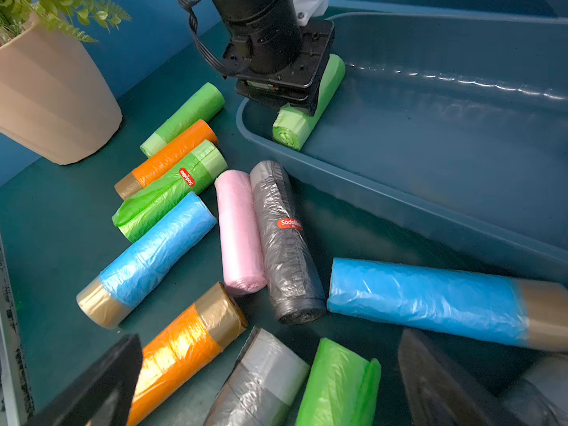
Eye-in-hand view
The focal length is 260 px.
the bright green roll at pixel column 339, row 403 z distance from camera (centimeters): 17
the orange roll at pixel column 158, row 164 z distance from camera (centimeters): 36
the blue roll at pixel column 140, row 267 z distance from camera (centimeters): 28
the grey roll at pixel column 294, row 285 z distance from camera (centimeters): 22
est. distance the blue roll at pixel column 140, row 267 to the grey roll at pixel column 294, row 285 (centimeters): 16
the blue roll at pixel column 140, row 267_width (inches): 2
